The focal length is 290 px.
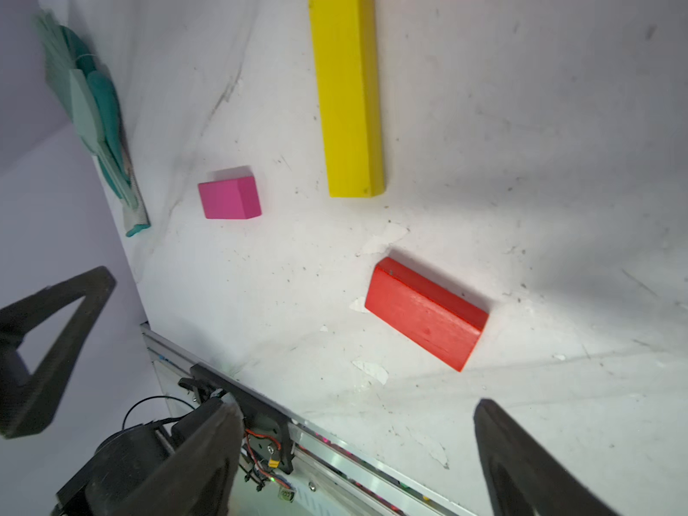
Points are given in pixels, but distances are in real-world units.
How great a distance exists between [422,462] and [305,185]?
0.19m

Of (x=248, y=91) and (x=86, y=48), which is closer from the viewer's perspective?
(x=248, y=91)

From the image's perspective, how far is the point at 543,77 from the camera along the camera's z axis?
10.2cm

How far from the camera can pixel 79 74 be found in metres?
0.32

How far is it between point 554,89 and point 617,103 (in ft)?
0.07

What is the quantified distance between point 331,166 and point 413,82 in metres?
0.05

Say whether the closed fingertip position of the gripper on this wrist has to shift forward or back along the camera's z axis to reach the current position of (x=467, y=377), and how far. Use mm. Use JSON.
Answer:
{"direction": "forward", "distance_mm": 62}

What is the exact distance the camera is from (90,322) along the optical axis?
16.4 cm

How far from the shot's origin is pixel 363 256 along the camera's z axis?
17.9cm

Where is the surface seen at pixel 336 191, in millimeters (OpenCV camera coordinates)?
(-4, -34, 158)

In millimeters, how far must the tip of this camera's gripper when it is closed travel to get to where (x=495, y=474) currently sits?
43

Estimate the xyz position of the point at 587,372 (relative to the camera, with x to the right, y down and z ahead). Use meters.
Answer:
(0.105, 0.046, 0.121)

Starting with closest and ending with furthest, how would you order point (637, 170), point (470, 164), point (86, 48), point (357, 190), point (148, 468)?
point (637, 170)
point (470, 164)
point (357, 190)
point (148, 468)
point (86, 48)

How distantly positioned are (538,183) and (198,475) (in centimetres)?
14.4

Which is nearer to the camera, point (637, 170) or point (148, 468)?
point (637, 170)

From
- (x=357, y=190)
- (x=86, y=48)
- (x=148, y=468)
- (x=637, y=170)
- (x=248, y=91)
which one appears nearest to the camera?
(x=637, y=170)

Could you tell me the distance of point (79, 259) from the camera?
1.621 feet

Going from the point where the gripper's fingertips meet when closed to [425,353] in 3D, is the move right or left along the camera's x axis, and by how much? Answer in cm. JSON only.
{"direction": "right", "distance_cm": 4.4}

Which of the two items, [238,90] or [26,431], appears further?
[238,90]

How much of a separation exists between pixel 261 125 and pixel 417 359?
6.97 inches

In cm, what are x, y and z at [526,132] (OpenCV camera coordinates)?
(7.2, -4.6, 11.0)

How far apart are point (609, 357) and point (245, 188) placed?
225 millimetres

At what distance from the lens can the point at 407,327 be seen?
0.509 ft

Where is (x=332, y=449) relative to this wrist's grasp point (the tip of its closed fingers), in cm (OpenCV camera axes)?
(-1.5, 11.5, 17.4)

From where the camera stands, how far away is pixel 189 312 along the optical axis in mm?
383

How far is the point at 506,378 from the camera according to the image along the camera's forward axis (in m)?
0.14

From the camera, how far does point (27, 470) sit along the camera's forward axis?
0.49 m
